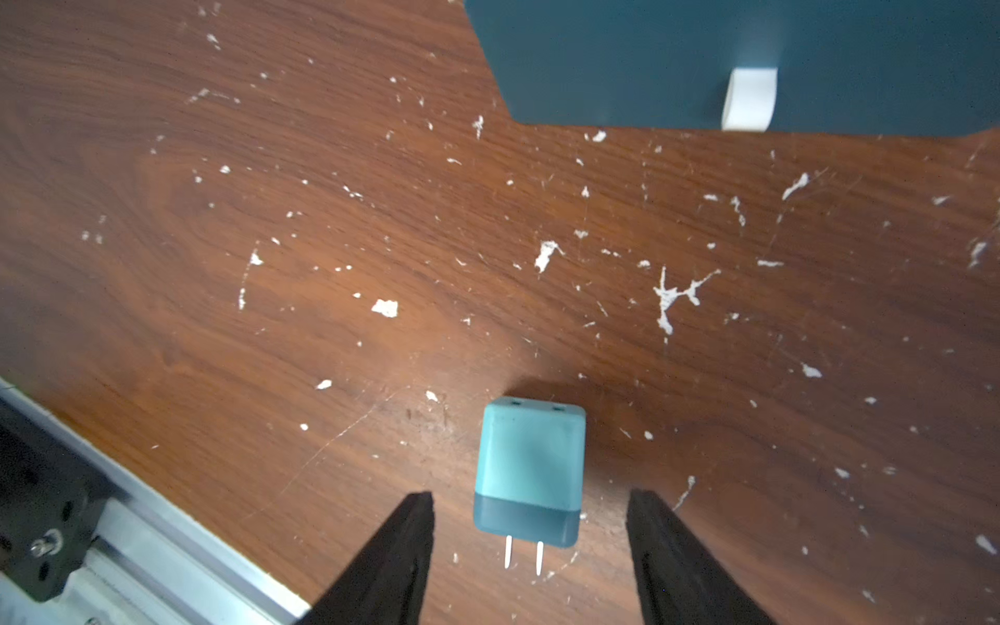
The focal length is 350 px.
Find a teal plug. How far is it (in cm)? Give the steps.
Pixel: (529, 476)
Edge pixels: (477, 472), (582, 483)
Span in the image = sqrt((582 - 477)^2 + (483 - 472)^2) = 106 px
Physical span ≈ 3.9 cm
Distance = focal length * physical span / span in the image = 350 * 3.9 / 106 = 12.9 cm
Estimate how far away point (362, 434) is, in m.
0.177
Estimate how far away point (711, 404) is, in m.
0.149
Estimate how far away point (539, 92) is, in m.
0.147
